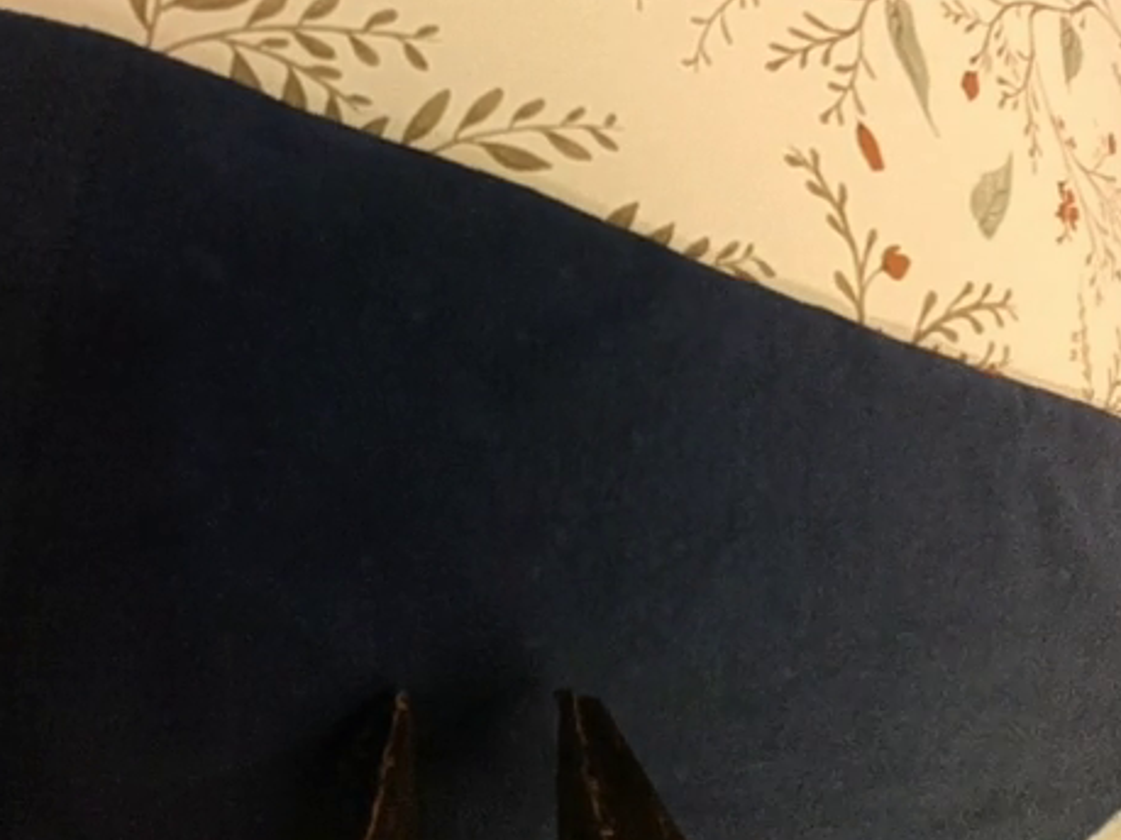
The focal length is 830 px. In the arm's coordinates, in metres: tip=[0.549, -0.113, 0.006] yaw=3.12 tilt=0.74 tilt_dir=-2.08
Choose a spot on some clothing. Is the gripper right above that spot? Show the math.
Clothing: at (250, 418)
Where the gripper would land: (469, 717)
Offset right in the picture ≈ -0.028 m
Offset up in the picture ≈ 0.038 m
Picture right, in the arm's axes = (cos(yaw), sin(yaw)) = (cos(3.12), sin(3.12)) = (-1.000, 0.022)
Picture up, in the arm's axes = (-sin(yaw), cos(yaw)) = (-0.022, -1.000)
Move = offset right · picture right + offset up · picture up = -0.028 · (-1.000, 0.022) + 0.038 · (-0.022, -1.000) = (0.027, -0.039) m
Goal = tip + move = (0.549, -0.113) + (0.027, -0.039) = (0.576, -0.152) m
Distance to move = √(0.027² + (-0.039)²) = 0.047 m
Lined up (within 0.02 m)? 0.047 ≥ 0.02, so no
